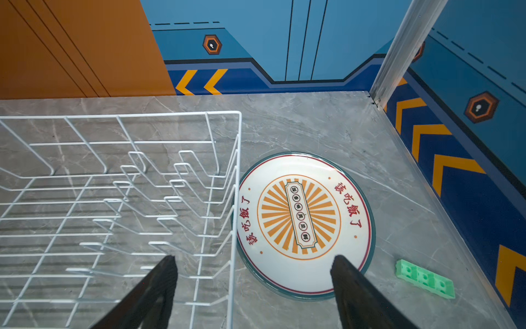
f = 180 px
Is the green block inside 0.51 meters of the manipulator's finger tips? yes
Lateral offset direction of the plates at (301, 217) relative to the TCP: left or right? right
remaining TCP advance to the plates in m? 0.152
